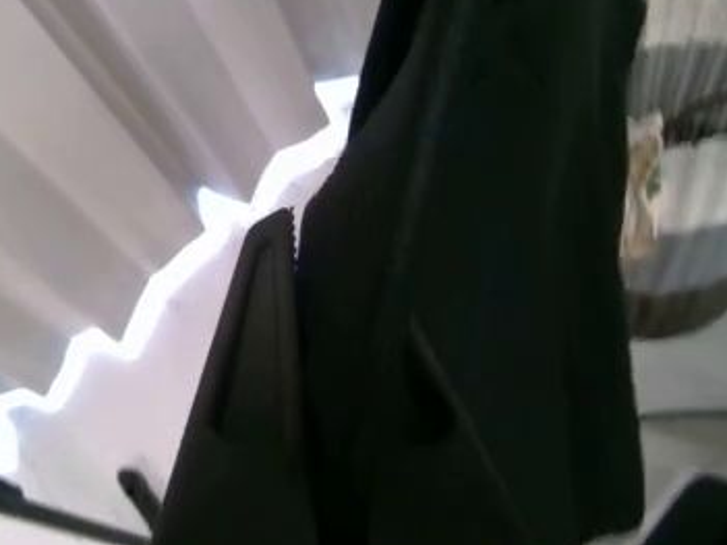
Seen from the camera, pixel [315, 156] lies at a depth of 1415 mm.
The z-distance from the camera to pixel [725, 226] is 928 mm.
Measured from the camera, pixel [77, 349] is 1242 mm away.
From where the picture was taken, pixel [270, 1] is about 1126 mm away.
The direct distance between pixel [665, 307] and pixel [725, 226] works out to 187 mm.
